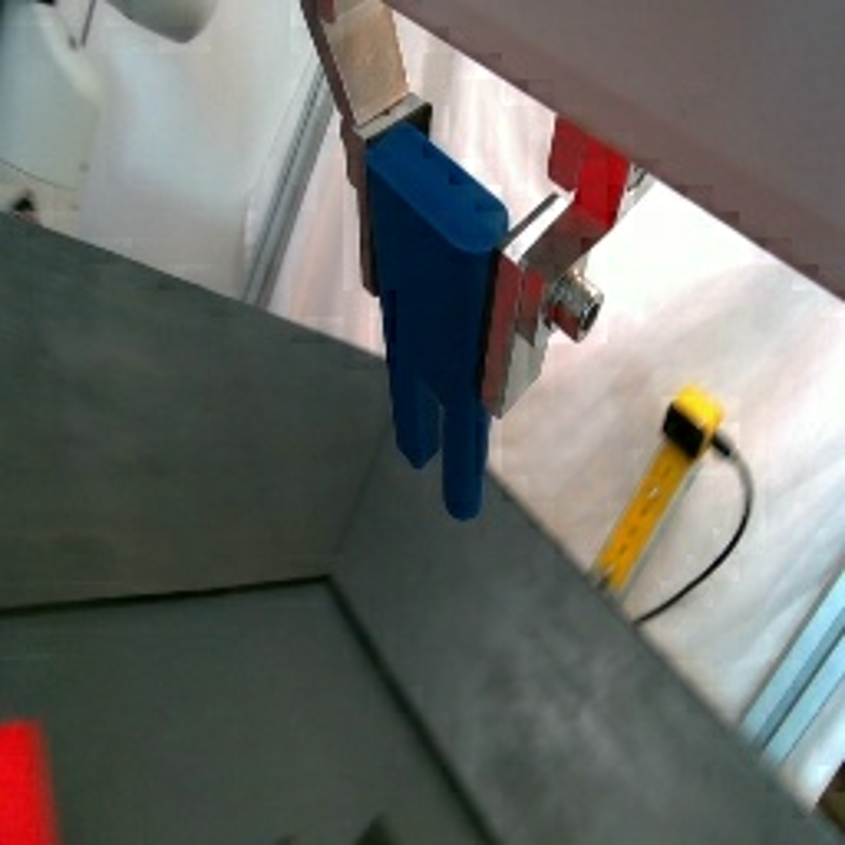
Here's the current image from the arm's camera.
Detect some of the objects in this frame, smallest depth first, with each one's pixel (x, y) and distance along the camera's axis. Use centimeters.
- red block: [579, 163]; 10.2 cm
- yellow power strip: [691, 420]; 50.3 cm

